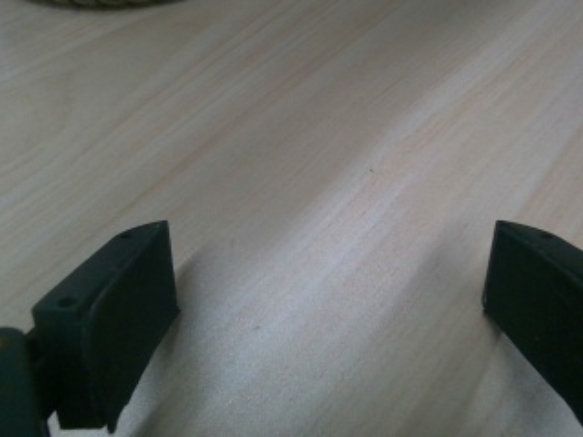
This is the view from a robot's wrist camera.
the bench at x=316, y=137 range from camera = 13 cm
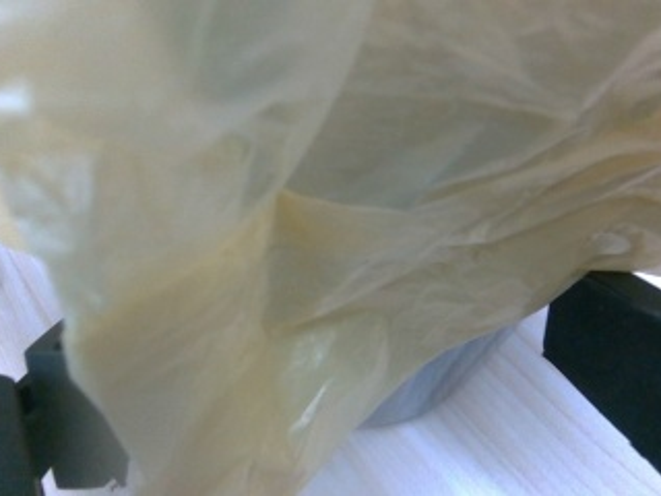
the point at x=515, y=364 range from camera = 22 cm
